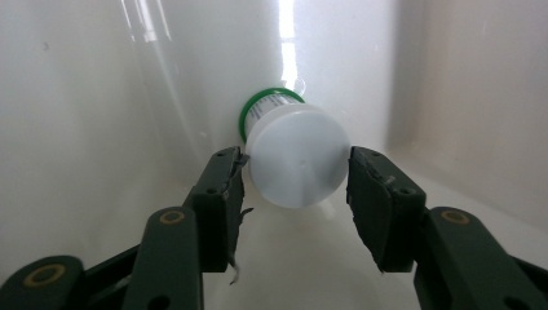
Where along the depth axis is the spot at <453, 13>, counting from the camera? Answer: approx. 14.4 cm
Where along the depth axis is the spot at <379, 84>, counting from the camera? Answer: approx. 15.8 cm
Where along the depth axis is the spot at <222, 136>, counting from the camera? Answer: approx. 15.5 cm
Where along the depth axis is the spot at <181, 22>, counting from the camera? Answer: approx. 13.1 cm
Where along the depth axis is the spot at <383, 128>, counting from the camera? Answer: approx. 16.9 cm
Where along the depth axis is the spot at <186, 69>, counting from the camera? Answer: approx. 13.9 cm
